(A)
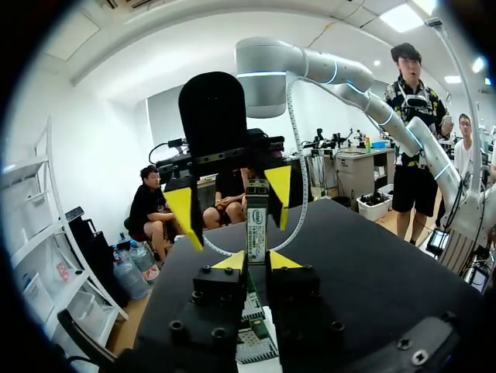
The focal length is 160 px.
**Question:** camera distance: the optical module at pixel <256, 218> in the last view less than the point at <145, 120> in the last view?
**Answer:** yes

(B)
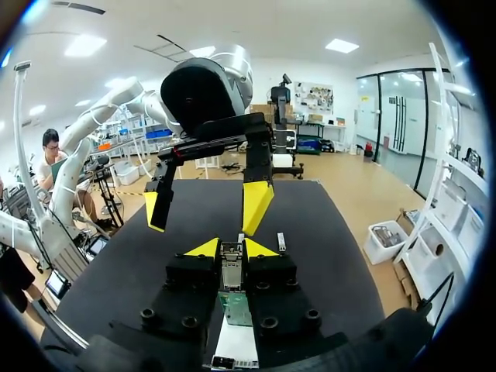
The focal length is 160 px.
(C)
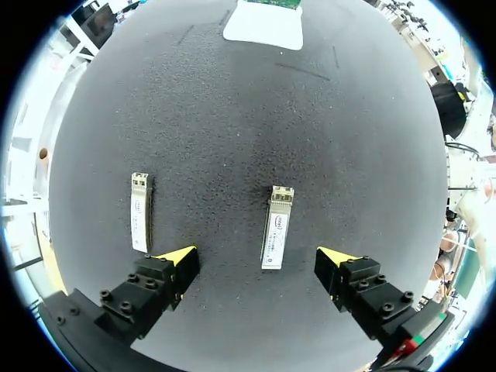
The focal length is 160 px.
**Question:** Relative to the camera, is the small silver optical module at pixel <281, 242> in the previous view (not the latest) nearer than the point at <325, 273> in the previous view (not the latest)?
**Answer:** no

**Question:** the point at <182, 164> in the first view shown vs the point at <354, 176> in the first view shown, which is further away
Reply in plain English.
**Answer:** Probably the point at <354, 176> in the first view shown.

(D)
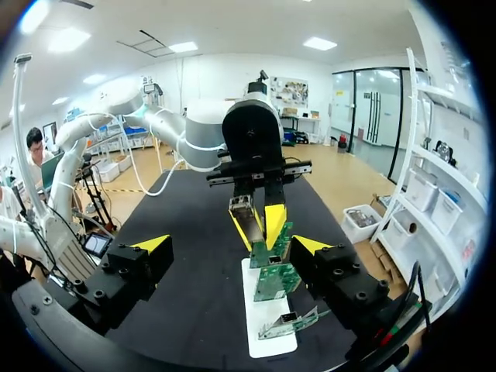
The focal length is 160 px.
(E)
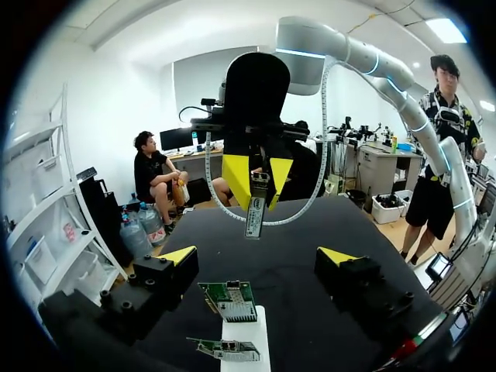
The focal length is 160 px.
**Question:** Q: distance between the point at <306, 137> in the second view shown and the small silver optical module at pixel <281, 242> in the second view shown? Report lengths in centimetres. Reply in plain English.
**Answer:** That's roughly 363.3 cm.

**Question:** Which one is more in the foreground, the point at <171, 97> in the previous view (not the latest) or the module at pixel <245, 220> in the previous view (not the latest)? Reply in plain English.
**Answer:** The nearer one is the module at pixel <245, 220> in the previous view (not the latest).

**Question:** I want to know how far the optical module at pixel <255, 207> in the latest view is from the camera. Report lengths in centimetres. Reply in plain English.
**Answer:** 12.6 cm from the camera.

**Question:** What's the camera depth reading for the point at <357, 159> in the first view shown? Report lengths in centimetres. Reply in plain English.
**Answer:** Looks like 161.6 cm.

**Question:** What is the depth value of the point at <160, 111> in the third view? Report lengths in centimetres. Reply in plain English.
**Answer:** The camera is 10.1 cm from the point at <160, 111> in the third view.

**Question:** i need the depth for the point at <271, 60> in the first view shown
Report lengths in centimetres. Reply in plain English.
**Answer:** 23.1 cm or so.

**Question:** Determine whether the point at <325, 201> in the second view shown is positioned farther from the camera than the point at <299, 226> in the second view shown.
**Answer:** yes

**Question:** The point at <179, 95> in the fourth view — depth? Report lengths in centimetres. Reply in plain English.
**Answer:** The depth is 350.9 cm.

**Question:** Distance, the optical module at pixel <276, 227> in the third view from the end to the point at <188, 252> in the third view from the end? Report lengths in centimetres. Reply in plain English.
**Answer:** That's roughly 6.0 cm.

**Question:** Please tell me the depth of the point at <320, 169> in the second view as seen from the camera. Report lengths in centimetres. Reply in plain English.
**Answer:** Depth: 261.9 cm.

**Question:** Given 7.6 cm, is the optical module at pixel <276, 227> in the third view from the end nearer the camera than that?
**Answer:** no

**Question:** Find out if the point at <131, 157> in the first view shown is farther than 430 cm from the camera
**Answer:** no

